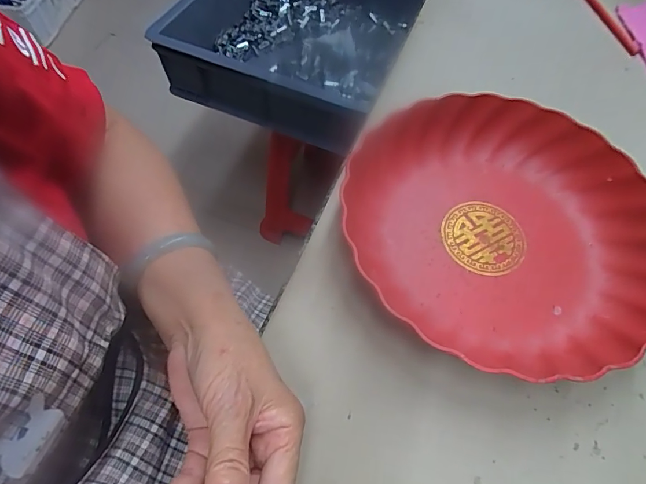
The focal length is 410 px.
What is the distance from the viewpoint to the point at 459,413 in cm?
28.1

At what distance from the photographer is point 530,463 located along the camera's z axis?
26.6 centimetres

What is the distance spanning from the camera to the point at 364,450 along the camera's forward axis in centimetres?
26.9

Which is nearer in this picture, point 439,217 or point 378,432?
point 378,432

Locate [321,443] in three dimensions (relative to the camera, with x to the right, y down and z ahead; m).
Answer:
(-0.001, 0.132, 0.269)

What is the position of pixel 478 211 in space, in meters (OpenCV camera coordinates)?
(0.137, -0.027, 0.360)

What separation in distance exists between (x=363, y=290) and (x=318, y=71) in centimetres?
58.8

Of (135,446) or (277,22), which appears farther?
(277,22)

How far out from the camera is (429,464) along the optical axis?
0.868 feet

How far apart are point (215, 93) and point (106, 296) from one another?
54.6cm

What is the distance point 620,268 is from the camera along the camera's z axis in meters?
0.324

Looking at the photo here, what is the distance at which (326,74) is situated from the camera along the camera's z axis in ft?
2.527

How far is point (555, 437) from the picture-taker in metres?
0.275

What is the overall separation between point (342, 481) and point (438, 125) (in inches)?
11.65

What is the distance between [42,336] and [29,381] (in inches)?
0.85

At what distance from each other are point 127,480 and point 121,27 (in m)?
1.814

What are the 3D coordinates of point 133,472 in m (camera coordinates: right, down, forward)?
(-0.133, 0.162, 0.290)

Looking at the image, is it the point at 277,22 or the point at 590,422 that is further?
the point at 277,22

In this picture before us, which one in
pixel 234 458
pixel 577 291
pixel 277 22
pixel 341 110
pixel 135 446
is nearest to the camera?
pixel 234 458

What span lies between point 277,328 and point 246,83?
484mm

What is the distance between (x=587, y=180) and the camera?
1.170 feet

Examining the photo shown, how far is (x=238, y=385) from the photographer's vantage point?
0.222 m

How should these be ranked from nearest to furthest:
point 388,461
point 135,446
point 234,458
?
point 234,458 < point 388,461 < point 135,446
